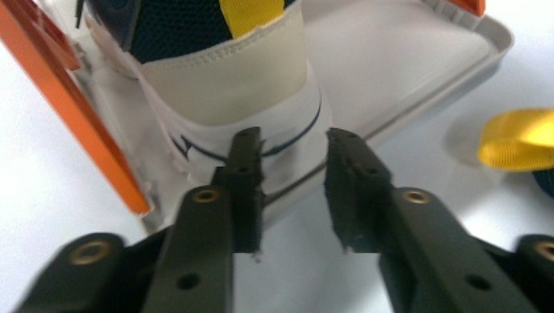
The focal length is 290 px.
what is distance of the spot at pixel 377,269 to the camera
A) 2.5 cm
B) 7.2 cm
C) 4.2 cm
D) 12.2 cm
D
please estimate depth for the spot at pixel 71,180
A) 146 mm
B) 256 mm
A
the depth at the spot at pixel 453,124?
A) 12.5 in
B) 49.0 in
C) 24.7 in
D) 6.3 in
D
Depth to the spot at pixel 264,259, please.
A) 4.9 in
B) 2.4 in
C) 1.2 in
A
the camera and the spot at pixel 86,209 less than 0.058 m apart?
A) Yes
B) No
B
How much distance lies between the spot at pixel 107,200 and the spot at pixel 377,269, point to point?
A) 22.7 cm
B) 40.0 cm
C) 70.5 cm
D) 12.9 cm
D
